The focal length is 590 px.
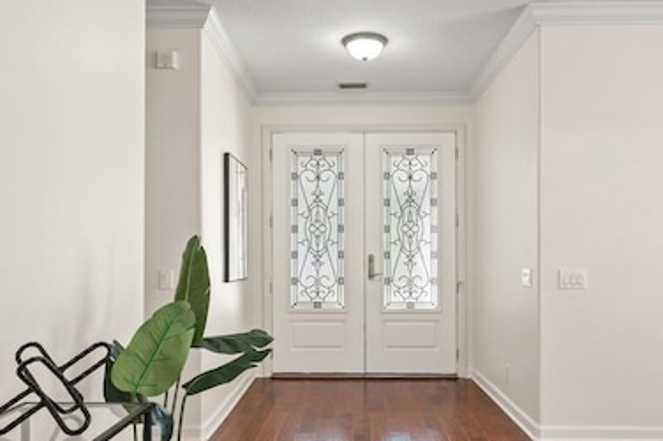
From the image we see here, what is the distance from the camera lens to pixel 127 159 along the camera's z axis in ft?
8.67

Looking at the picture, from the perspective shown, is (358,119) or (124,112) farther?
(358,119)

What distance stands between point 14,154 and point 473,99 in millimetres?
4856

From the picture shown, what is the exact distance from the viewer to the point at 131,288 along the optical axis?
2.62 m

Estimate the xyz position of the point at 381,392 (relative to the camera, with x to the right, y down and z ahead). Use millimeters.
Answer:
(454, 1550, 5235)

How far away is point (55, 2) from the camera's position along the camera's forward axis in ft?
6.69

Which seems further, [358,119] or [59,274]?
[358,119]

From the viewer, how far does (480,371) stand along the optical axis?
5557 millimetres

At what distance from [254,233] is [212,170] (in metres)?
1.67

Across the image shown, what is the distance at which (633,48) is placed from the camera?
12.8 feet

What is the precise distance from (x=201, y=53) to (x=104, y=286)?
217cm

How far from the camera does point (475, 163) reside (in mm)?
5850

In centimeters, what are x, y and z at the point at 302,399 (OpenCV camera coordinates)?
(-25, 154, 500)

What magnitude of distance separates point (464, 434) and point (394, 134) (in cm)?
312

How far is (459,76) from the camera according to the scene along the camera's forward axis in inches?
215

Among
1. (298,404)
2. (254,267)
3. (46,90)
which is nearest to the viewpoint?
(46,90)

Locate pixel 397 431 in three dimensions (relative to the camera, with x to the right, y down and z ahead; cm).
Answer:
(46, 147, 403)

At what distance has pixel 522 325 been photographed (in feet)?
13.9

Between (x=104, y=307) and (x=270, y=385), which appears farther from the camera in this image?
(x=270, y=385)

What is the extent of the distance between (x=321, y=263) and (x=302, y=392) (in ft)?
4.35

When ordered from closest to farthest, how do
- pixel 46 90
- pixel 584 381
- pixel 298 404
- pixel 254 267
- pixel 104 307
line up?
pixel 46 90 < pixel 104 307 < pixel 584 381 < pixel 298 404 < pixel 254 267

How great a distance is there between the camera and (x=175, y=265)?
393 centimetres

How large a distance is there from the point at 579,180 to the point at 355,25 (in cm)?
186
